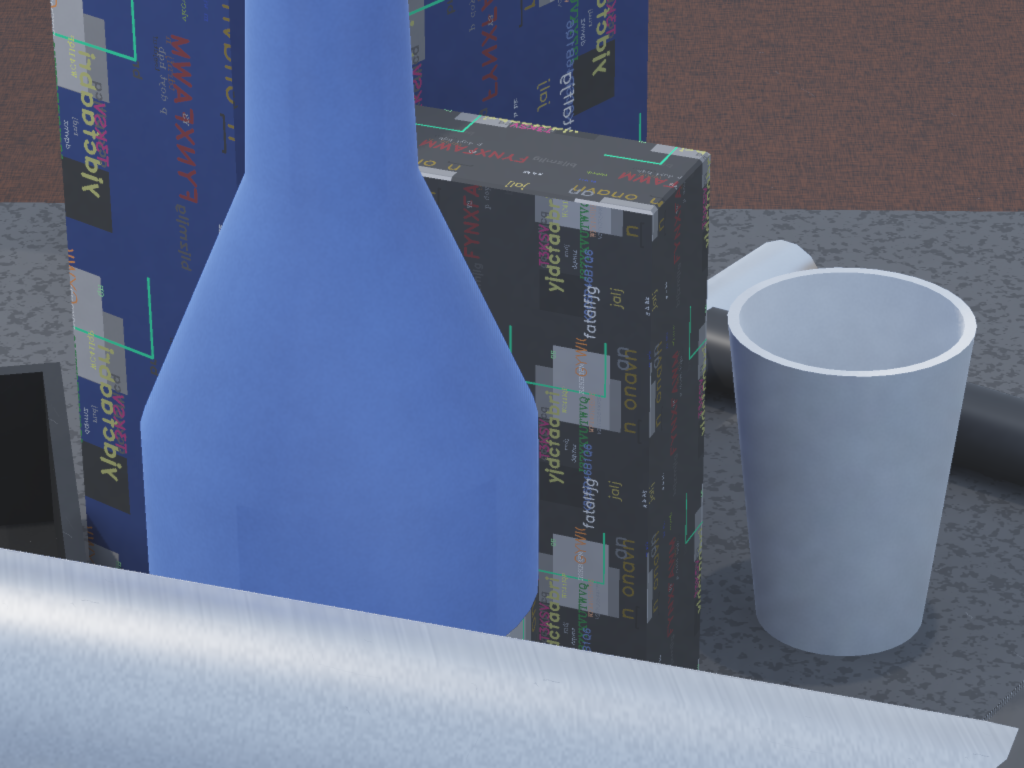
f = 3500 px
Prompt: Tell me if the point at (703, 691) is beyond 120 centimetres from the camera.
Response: no

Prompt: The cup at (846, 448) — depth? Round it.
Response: approx. 91 centimetres

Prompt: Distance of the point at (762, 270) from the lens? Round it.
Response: approx. 110 centimetres

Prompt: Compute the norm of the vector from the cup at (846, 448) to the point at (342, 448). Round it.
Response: approx. 30 centimetres

